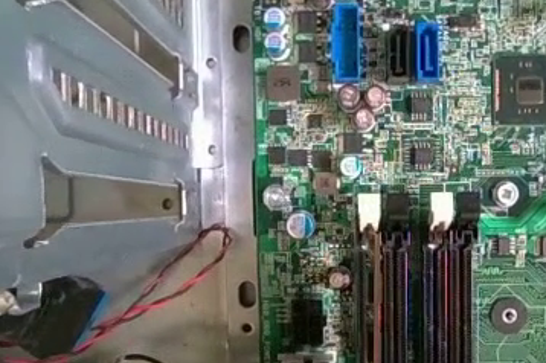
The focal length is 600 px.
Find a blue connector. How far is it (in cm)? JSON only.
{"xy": [348, 12], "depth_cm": 18.3}
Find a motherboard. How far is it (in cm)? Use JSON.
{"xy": [537, 171], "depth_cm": 19.0}
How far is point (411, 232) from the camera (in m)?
0.184
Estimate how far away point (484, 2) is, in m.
0.186
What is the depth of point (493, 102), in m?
0.188
